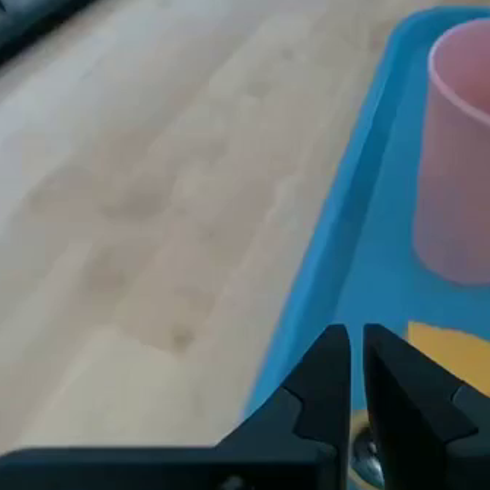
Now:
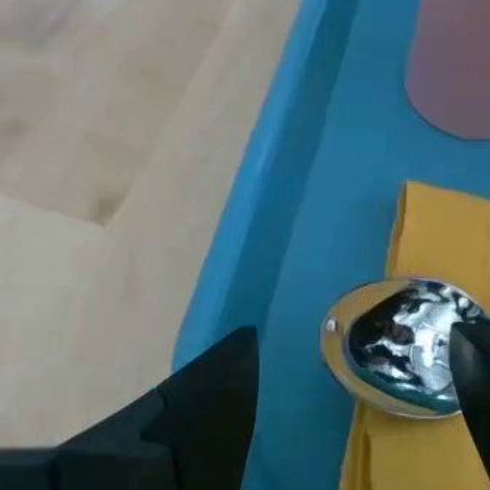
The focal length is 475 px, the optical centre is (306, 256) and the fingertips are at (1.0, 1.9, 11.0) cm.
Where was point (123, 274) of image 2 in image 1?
[191, 393]
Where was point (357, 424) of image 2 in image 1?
out of view
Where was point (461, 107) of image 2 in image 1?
[455, 262]
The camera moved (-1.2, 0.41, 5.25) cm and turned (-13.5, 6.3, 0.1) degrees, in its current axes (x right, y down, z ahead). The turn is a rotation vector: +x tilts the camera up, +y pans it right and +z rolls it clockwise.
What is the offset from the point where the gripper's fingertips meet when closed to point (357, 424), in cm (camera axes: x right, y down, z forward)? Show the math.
Match in image 1: out of view, so can't triangulate
Depth by eye ≈ 13.1 cm
Right of the camera = (x - centre x) * depth / focal length = (357 - 306) * 13.1 / 475 = 1.4 cm
Down from the camera = (y - centre y) * depth / focal length = (424 - 256) * 13.1 / 475 = 4.6 cm
From the fingertips = (right, down, depth) - fingertips = (1.4, 4.6, 13.1) - (1.0, 1.9, 11.0) = (0.4, 2.7, 2.1) cm
Would closing now pinch that exact spot? no
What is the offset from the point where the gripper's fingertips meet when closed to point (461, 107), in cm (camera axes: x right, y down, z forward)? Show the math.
Match in image 1: (455, 262)
Lens distortion: small
Corrected for the turn = (455, 262) rotated by (13.5, -6.3, -0.1) degrees = (402, 149)
Shift in x = 402 - 461 = -59 px
Pixels from centre = 402 - 306 = 96 px
Depth = (focal length * move right - pixels from centre * move ahead) / shift = (475 * (-1.2) - 96 * 5.25) / (-59) = (-570 - 504) / (-59) = -1074 / (-59) = 18.2 cm
Right of the camera = (x - centre x) * depth / focal length = (461 - 306) * 18.2 / 475 = 5.9 cm
Down from the camera = (y - centre y) * depth / focal length = (107 - 256) * 18.2 / 475 = -5.7 cm
From the fingertips = (right, down, depth) - fingertips = (5.9, -5.7, 18.2) - (1.0, 1.9, 11.0) = (4.9, -7.6, 7.2) cm
Would closing now pinch that exact spot? no
